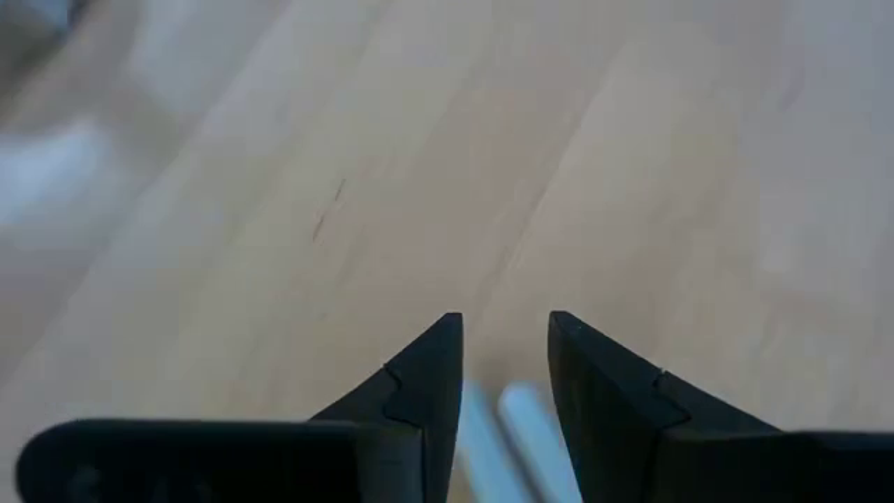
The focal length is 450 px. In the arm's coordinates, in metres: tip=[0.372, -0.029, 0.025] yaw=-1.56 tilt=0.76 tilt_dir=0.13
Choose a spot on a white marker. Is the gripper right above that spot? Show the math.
White marker: pixel (538, 440)
Where the gripper would land: (495, 356)
Offset right in the picture ≈ 0.011 m
Offset up in the picture ≈ -0.024 m
Picture right, in the arm's axes = (cos(yaw), sin(yaw)) = (cos(-1.56), sin(-1.56)) = (0.011, -1.000)
Picture up, in the arm's axes = (-sin(yaw), cos(yaw)) = (1.000, 0.011)
Move = offset right × picture right + offset up × picture up = 0.011 × (0.011, -1.000) + (-0.024) × (1.000, 0.011) = (-0.024, -0.011) m
New position = tip + move = (0.372, -0.029) + (-0.024, -0.011) = (0.348, -0.040) m
Distance to move = √((-0.024)² + (-0.011)²) = 0.026 m
Lined up (within 0.02 m)? 0.026 ≥ 0.02, so no
